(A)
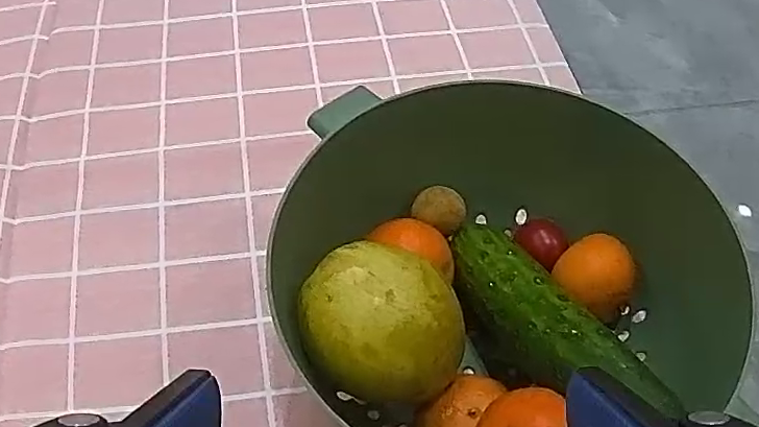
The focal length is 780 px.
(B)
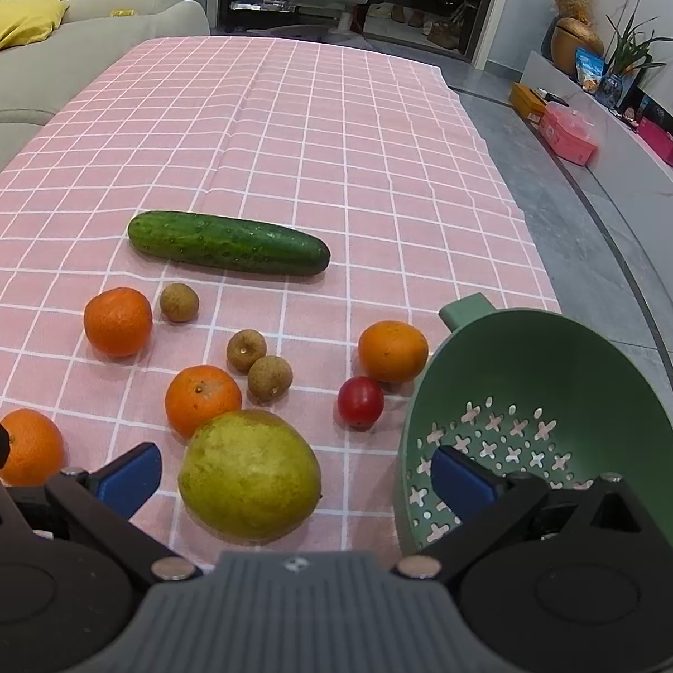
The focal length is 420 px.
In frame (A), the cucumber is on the right.
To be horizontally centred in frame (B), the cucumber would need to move right.
